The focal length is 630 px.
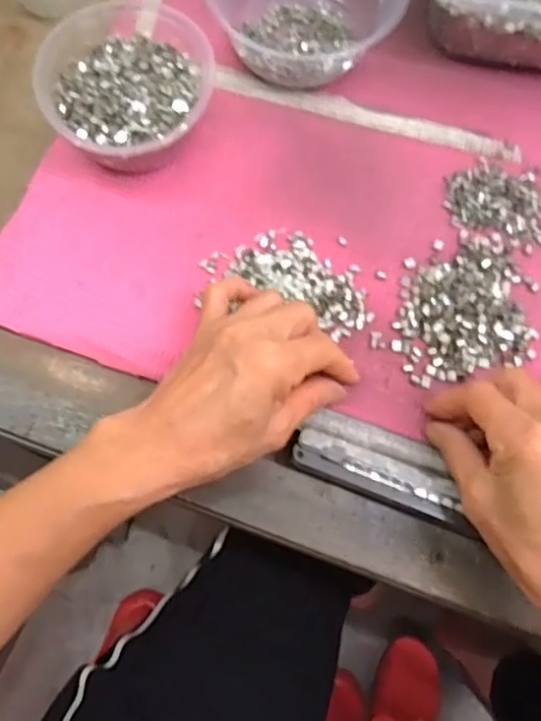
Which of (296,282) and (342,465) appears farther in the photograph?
(296,282)

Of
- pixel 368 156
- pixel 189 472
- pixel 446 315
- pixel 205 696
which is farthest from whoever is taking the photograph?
pixel 205 696

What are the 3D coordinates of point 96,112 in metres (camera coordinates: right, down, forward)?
(-0.110, -0.157, 0.382)

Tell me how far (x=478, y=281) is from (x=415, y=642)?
762 mm

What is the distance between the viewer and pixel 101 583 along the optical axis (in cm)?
101.3

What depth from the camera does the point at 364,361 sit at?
391 mm

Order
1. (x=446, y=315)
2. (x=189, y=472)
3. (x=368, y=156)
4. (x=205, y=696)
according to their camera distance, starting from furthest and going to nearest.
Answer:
1. (x=205, y=696)
2. (x=368, y=156)
3. (x=446, y=315)
4. (x=189, y=472)

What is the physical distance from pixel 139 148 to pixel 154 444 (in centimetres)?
18.9

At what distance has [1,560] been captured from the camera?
0.300 metres

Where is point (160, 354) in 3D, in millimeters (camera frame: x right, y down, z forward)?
(-69, -4, 390)

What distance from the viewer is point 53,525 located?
11.99 inches

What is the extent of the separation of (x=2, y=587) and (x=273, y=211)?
27.3cm

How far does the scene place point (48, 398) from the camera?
1.273ft

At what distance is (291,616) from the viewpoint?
59.4 cm

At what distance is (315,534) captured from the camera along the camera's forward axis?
37.5cm

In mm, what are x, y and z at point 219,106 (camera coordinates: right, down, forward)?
(-36, -182, 436)

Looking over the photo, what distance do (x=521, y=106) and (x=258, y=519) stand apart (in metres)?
0.346

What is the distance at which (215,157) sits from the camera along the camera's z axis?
1.393ft

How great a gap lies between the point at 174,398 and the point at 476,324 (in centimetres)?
19.3

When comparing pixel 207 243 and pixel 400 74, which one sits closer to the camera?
pixel 207 243

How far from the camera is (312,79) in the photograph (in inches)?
16.72

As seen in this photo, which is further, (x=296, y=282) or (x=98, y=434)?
(x=296, y=282)

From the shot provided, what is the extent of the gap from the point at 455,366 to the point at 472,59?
0.772 ft
